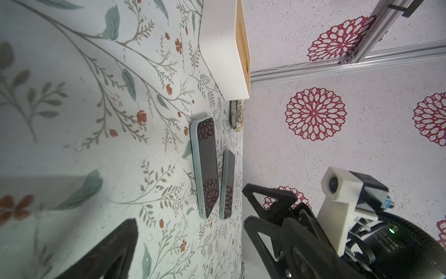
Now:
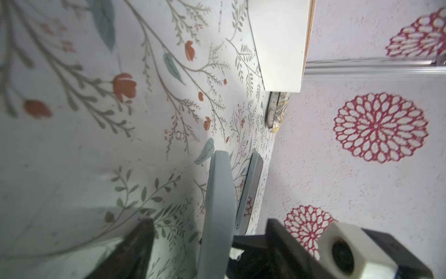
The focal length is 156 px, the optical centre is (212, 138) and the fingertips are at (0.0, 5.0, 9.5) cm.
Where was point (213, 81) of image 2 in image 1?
[185, 103]
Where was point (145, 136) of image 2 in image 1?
[153, 142]
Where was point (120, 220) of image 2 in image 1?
[147, 191]
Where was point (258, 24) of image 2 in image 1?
[209, 58]
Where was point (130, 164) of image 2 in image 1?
[148, 158]
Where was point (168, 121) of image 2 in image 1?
[163, 132]
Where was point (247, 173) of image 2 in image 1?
[223, 166]
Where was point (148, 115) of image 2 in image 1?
[153, 130]
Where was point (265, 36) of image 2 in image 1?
[215, 64]
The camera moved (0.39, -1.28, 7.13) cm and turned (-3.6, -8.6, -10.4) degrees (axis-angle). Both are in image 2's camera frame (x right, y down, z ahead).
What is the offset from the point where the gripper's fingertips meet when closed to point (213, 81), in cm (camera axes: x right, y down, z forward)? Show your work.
In image 1: (185, 103)
Lens distortion: small
Corrected for the turn = (185, 103) rotated by (3.6, 8.6, 10.4) degrees = (216, 91)
Disparity in y = 91 - 81 = 10 px
Pixels from centre = 91 - 138 = -47 px
Depth = (focal length * move down - pixels from centre * move ahead) / disparity = (156 * (-1.28) - (-47) * 7.13) / 10 = (-199.68 - (-335.11)) / 10 = 135.43 / 10 = 13.5 cm
Right of the camera ≈ 0.1 cm
Down from the camera ≈ -4.6 cm
From the fingertips = (right, down, depth) - fingertips = (0.1, -4.6, 13.5) - (0.0, 5.0, 9.5) = (0.1, -9.6, 4.0) cm
Between the fingers? no
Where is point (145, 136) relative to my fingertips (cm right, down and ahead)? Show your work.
In image 1: (153, 142)
Lens distortion: small
Corrected for the turn = (153, 142) rotated by (3.6, 8.6, 10.4) degrees = (179, 124)
Disparity in x = 179 - 145 = 34 px
Pixels from centre = 179 - 212 = -33 px
Depth = (focal length * move right - pixels from centre * move ahead) / disparity = (156 * 0.39 - (-33) * 7.13) / 34 = (60.84 - (-235.29)) / 34 = 296.13 / 34 = 8.7 cm
Right of the camera = (x - centre x) * depth / focal length = (145 - 212) * 8.7 / 156 = -3.7 cm
Down from the camera = (y - centre y) * depth / focal length = (136 - 138) * 8.7 / 156 = -0.1 cm
From the fingertips = (right, down, depth) - fingertips = (-3.7, -0.1, 8.7) - (0.0, 5.0, 9.5) = (-3.7, -5.1, -0.8) cm
Between the fingers? no
